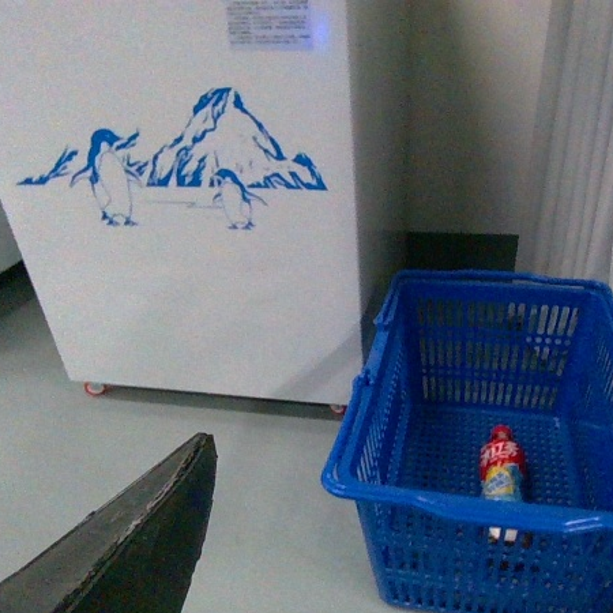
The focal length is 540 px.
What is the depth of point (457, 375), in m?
0.866
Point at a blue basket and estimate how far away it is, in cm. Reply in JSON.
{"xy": [477, 350], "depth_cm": 84.1}
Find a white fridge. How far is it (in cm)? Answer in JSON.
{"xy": [195, 155], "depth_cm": 66.6}
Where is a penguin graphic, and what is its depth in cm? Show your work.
Position in the image: (108, 173)
Opposite edges: (75, 173), (140, 180)
Size in the image = sqrt((140 - 75)^2 + (180 - 173)^2) = 65 px
Physical size: about 8.7 cm
Depth = focal length * physical size / size in the image = 540 * 8.7 / 65 = 72.3 cm
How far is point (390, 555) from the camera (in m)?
0.568
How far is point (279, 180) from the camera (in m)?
0.673
